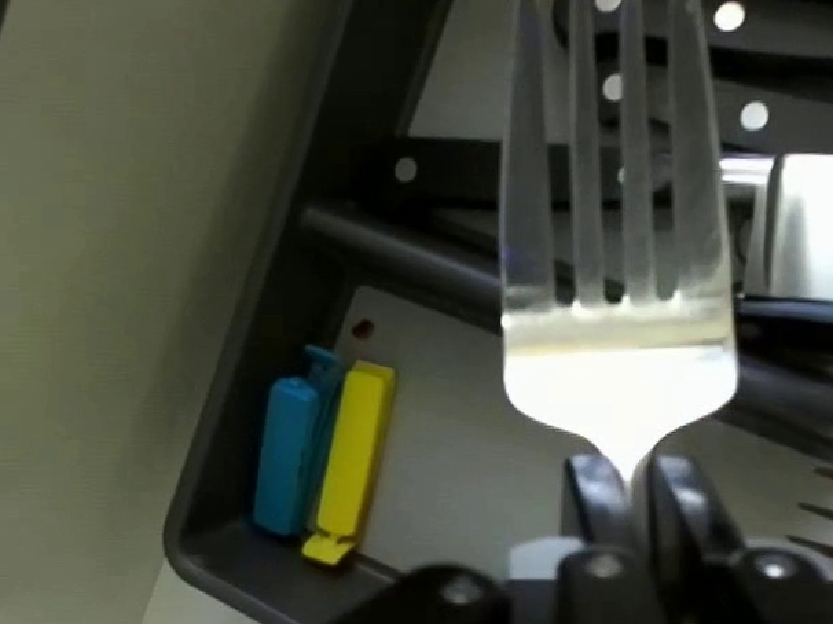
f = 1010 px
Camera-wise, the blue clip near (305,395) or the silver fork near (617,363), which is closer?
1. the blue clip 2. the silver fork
2

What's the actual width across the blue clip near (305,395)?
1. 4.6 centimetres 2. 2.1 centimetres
2

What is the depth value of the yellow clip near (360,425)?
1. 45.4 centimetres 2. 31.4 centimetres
2

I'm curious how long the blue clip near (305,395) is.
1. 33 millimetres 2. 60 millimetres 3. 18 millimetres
2

